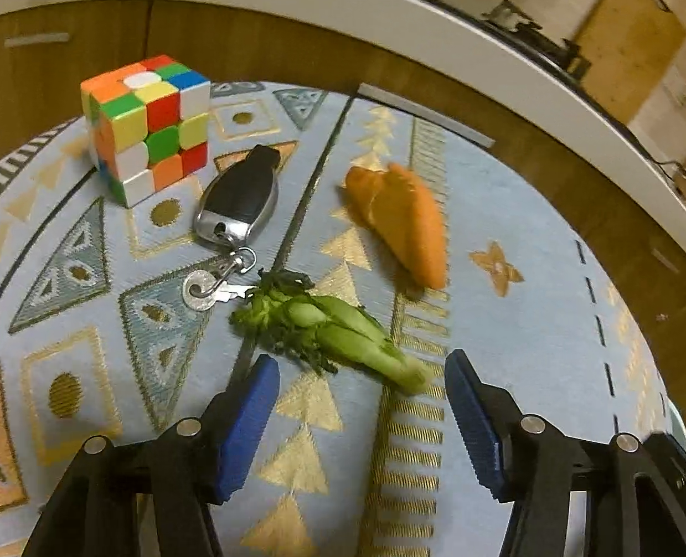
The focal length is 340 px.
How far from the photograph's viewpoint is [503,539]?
0.354 feet

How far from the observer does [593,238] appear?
0.393m

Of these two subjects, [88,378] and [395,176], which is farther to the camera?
[395,176]

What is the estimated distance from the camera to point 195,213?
161 millimetres

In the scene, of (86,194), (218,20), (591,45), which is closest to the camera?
(86,194)

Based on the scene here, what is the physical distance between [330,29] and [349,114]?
8.1 cm

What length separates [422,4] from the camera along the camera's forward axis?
0.662ft

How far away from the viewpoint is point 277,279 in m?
0.141

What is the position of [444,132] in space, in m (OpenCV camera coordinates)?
(0.093, -0.136, 0.284)

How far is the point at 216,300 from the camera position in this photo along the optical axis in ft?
0.455

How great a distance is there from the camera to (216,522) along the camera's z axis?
0.298ft

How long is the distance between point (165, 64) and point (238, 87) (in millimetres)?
106

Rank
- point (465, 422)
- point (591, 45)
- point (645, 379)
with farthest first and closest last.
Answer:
point (591, 45), point (645, 379), point (465, 422)

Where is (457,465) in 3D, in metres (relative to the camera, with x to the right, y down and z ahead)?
(0.049, 0.082, 0.126)

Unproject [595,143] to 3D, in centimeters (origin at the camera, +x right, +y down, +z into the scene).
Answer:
(26.7, -14.5, 26.8)

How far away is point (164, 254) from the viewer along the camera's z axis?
144 mm

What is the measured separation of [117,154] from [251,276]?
0.087 metres

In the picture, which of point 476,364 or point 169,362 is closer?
point 169,362

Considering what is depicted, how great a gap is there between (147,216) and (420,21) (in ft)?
0.811

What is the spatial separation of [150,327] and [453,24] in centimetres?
29.6

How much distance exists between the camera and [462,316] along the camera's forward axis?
0.568ft

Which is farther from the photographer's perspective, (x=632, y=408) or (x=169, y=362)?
(x=632, y=408)

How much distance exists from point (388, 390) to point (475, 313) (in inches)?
2.83
